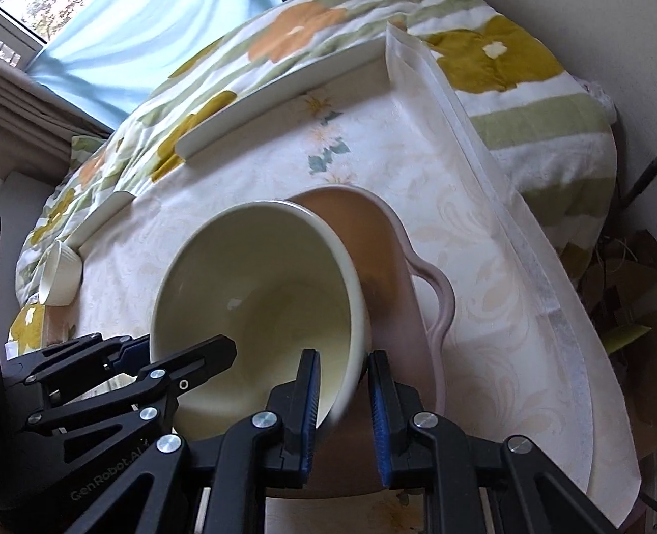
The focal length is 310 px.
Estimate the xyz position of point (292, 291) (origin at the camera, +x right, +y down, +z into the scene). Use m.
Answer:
(-0.019, 0.013, 0.165)

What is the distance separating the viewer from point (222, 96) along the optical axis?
69.2cm

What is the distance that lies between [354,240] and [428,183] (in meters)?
0.09

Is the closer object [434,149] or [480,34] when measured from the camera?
[434,149]

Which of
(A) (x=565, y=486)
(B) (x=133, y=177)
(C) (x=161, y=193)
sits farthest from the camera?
(B) (x=133, y=177)

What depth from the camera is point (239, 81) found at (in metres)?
0.69

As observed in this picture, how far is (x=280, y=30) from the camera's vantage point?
2.301ft

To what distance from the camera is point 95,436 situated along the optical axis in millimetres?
70

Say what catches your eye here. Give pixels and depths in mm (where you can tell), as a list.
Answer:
- pink-brown dish (392, 260)
- flowered blanket (519, 61): 385 mm
- small white cup (61, 275)
- cream bowl (259, 301): 170 mm
- long white rectangular plate (278, 98): 275 mm

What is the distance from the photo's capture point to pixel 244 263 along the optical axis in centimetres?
16.0

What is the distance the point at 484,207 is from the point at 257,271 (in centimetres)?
13.7

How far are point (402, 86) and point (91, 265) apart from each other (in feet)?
1.58

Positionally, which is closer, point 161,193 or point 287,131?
point 287,131

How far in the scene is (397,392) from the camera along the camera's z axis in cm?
8.9

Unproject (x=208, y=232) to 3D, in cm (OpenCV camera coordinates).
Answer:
(-6.0, -1.7, 14.8)

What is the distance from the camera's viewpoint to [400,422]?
0.07 meters

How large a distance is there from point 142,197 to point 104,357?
29.3cm

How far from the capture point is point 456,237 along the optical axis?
0.18 meters
